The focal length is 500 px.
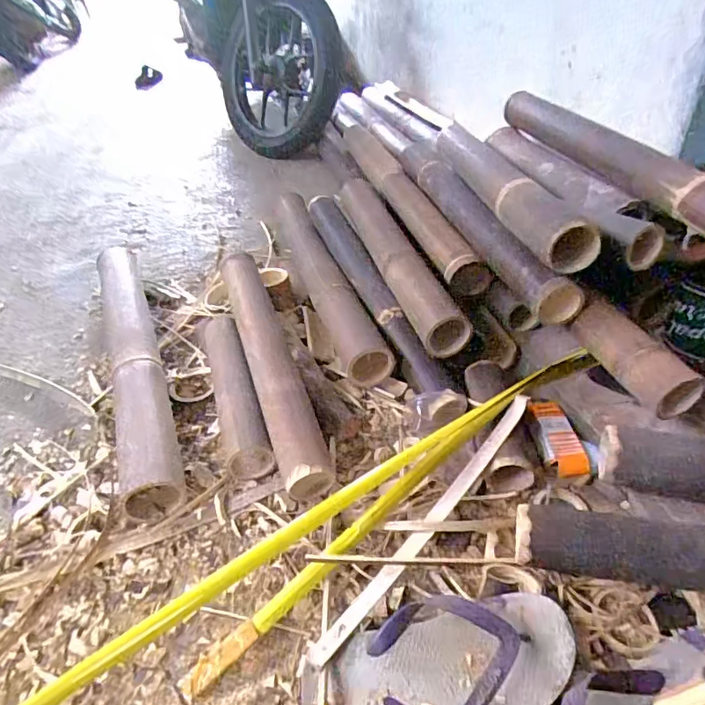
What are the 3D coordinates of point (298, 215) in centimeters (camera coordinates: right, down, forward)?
(-11.7, -29.7, 109.1)

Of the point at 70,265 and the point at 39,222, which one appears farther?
the point at 39,222

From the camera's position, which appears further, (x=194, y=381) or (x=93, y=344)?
(x=93, y=344)

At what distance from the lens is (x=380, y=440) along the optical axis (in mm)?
714

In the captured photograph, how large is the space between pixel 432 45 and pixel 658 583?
5.056 ft

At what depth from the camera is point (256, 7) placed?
134.7 centimetres

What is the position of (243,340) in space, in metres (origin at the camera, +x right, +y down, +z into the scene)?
(-0.168, -0.018, 0.773)

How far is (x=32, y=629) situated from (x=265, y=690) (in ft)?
0.88

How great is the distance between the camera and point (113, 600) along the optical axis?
1.849 ft

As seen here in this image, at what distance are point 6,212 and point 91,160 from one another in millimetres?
406

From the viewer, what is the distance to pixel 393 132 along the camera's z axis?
1331 millimetres

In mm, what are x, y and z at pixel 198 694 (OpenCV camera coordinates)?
(-150, 331, 487)

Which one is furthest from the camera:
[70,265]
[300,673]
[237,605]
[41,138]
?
[41,138]

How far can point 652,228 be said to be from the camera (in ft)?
2.06

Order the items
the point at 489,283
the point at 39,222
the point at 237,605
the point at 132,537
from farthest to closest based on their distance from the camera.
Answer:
1. the point at 39,222
2. the point at 489,283
3. the point at 132,537
4. the point at 237,605

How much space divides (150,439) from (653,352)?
633mm

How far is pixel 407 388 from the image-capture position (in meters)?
0.77

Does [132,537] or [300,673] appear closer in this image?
[300,673]

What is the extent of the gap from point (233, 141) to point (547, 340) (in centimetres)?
127.0

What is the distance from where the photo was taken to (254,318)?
771 millimetres

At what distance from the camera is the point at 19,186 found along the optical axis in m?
1.48

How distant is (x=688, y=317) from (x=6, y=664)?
919 millimetres

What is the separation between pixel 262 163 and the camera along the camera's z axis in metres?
1.45
